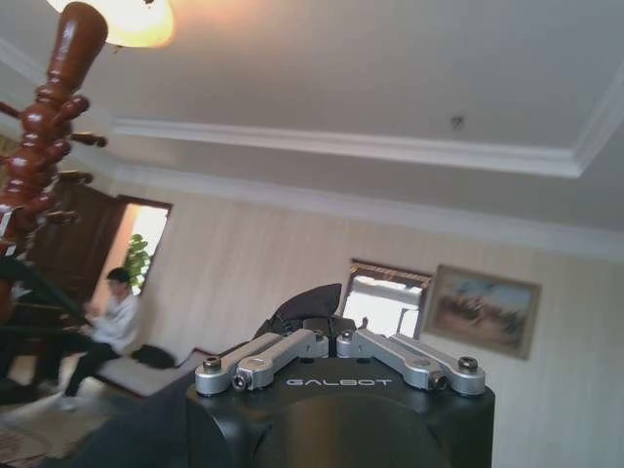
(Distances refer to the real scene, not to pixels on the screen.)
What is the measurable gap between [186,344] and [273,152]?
7.439 feet

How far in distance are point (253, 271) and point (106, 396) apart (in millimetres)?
1851

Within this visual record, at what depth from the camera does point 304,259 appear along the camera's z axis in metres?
3.863

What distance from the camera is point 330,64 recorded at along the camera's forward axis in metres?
2.106

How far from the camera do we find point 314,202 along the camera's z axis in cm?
399.8

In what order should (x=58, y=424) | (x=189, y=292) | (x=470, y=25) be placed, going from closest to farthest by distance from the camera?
(x=470, y=25), (x=58, y=424), (x=189, y=292)

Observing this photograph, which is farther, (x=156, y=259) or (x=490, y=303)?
(x=156, y=259)

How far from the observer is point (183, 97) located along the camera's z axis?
2956mm

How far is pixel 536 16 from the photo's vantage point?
1.482 m

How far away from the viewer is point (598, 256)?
299.5cm

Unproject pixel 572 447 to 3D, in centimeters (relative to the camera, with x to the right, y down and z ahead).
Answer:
(192.0, 152.1, 274.0)

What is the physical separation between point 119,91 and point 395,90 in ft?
7.584

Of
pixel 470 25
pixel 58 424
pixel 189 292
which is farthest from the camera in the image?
pixel 189 292

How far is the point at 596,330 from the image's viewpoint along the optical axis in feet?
9.433

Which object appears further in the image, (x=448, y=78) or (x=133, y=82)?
(x=133, y=82)

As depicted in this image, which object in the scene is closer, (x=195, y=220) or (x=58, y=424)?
(x=58, y=424)

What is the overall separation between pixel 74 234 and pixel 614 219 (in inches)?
208.61

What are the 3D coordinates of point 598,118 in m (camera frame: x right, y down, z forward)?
(1.465, -0.598, 1.905)

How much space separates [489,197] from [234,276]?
2.579 meters

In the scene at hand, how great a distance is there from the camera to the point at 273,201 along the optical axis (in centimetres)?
417.5

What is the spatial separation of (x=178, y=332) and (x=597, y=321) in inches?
150.99

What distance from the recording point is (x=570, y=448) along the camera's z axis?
2.741 metres

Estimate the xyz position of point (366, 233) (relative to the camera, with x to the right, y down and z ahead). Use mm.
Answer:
(570, -33, 3713)
